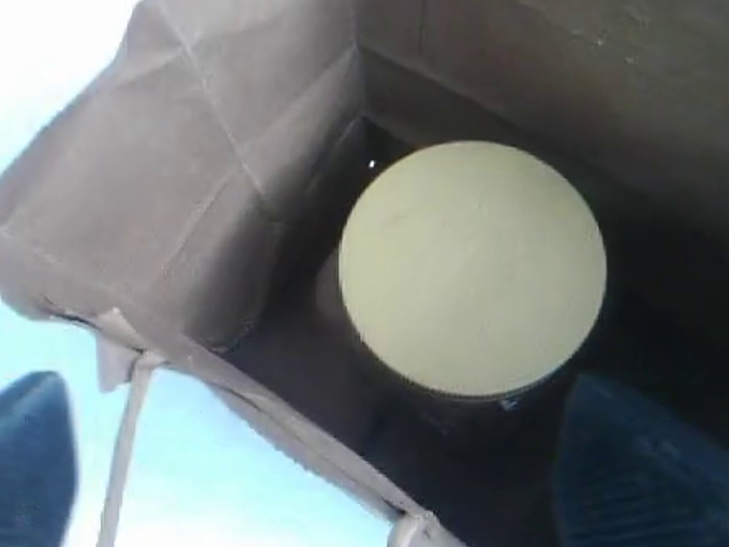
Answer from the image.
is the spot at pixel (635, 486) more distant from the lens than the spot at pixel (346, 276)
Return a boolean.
false
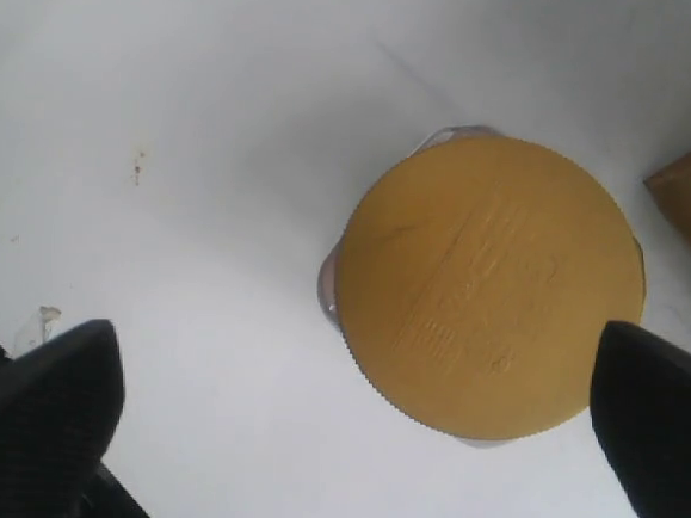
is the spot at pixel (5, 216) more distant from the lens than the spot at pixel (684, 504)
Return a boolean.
true
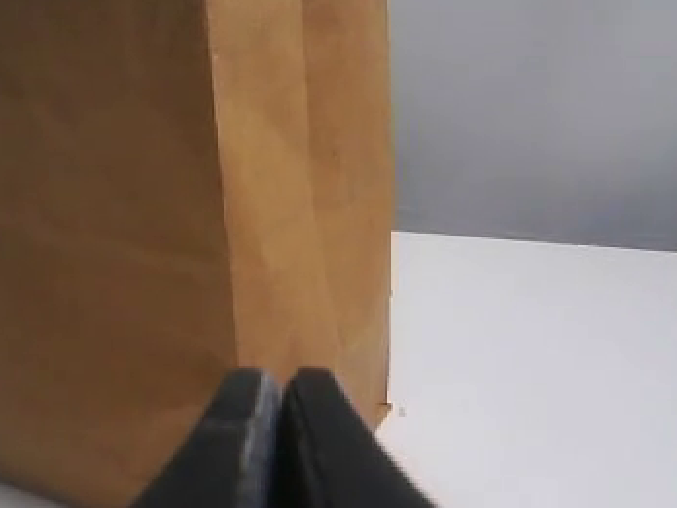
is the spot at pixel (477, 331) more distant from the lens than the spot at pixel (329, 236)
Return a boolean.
true
